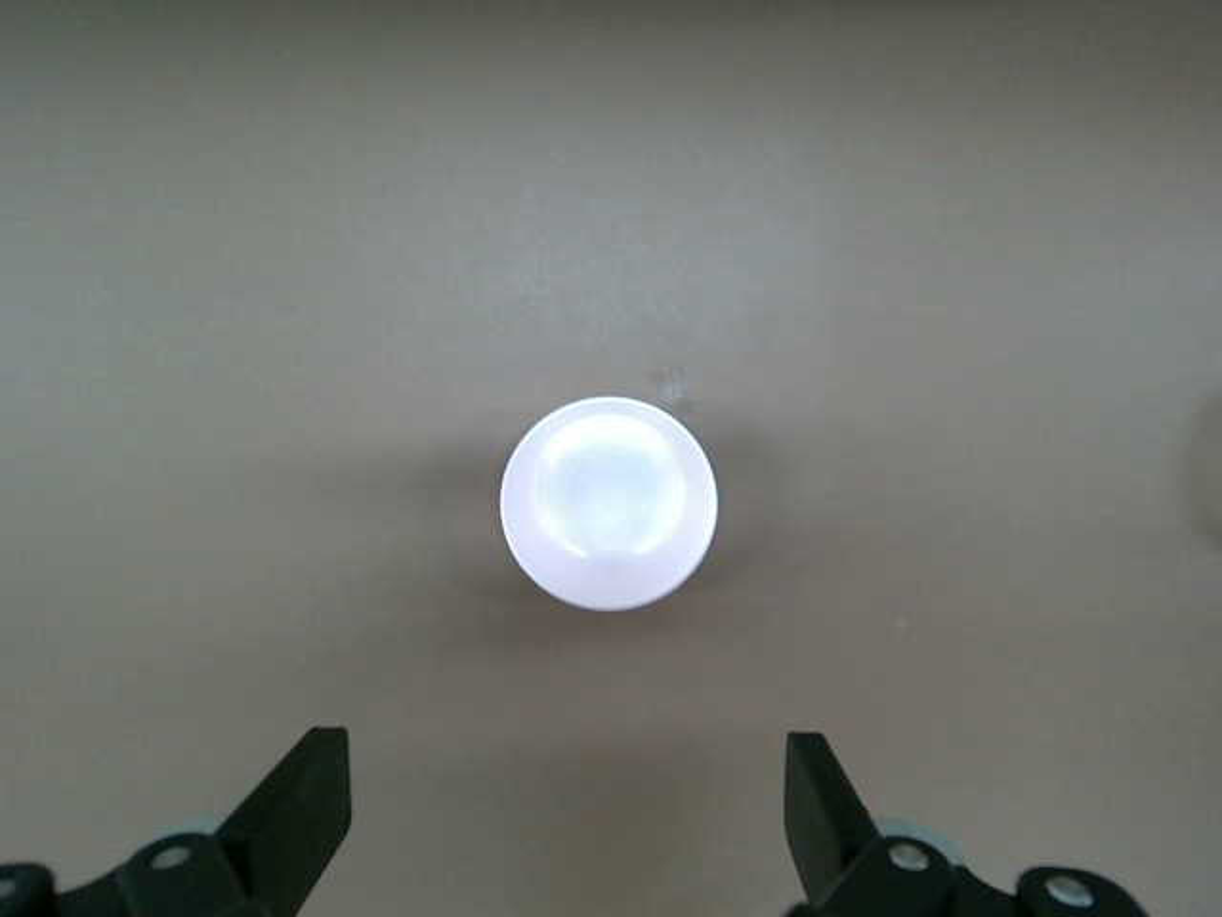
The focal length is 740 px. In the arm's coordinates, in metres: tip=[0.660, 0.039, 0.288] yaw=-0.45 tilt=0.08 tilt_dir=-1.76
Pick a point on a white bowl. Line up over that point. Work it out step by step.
White bowl: at (608, 488)
Going straight down, the gripper lands at: (590, 488)
Error right in the image ~ 0.011 m
Error up in the image ~ 0.000 m
Image right, in the arm's axes = (cos(yaw), sin(yaw)) = (cos(-0.45), sin(-0.45)) = (0.900, -0.435)
Image up, in the arm's axes = (-sin(yaw), cos(yaw)) = (0.435, 0.900)
Move = error right * image right + error up * image up = 0.011 * (0.900, -0.435) + 0.000 * (0.435, 0.900) = (0.010, -0.005) m
New position = tip + move = (0.660, 0.039) + (0.010, -0.005) = (0.670, 0.034) m
Distance to move = sqrt(0.010**2 + (-0.005)**2) = 0.011 m
Already lined up (within 0.02 m)? 0.011 < 0.02, so yes
